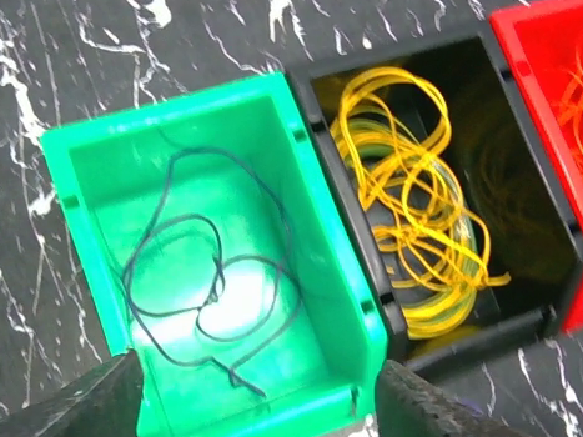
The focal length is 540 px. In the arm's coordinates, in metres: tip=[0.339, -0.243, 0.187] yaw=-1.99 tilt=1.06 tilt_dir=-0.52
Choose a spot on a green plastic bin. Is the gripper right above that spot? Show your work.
Green plastic bin: pixel (215, 426)
Going straight down, the gripper lands at: (210, 381)
Offset right in the picture ~ 0.002 m
Offset up in the picture ~ -0.024 m
Picture right, in the arm's axes = (cos(yaw), sin(yaw)) = (cos(-1.99), sin(-1.99)) = (-0.407, -0.913)
Picture up, in the arm's axes = (-sin(yaw), cos(yaw)) = (0.913, -0.407)
Move = offset right * picture right + offset up * picture up = 0.002 * (-0.407, -0.913) + (-0.024) * (0.913, -0.407) = (-0.023, 0.008) m
Goal = tip + move = (0.339, -0.243) + (-0.023, 0.008) = (0.316, -0.235) m
Distance to move = sqrt((-0.023)**2 + 0.008**2) = 0.024 m
Lined up (within 0.02 m)? 0.024 >= 0.02, so no
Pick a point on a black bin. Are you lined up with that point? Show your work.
Black bin: pixel (498, 159)
Going straight down, the gripper lands at: (210, 381)
Offset right in the picture ~ 0.157 m
Offset up in the picture ~ 0.124 m
Picture right, in the arm's axes = (cos(yaw), sin(yaw)) = (cos(-1.99), sin(-1.99)) = (-0.407, -0.913)
Picture up, in the arm's axes = (-sin(yaw), cos(yaw)) = (0.913, -0.407)
Move = offset right * picture right + offset up * picture up = 0.157 * (-0.407, -0.913) + 0.124 * (0.913, -0.407) = (0.049, -0.194) m
Goal = tip + move = (0.339, -0.243) + (0.049, -0.194) = (0.388, -0.437) m
Distance to move = sqrt(0.049**2 + (-0.194)**2) = 0.200 m
Lined up (within 0.02 m)? 0.200 >= 0.02, so no
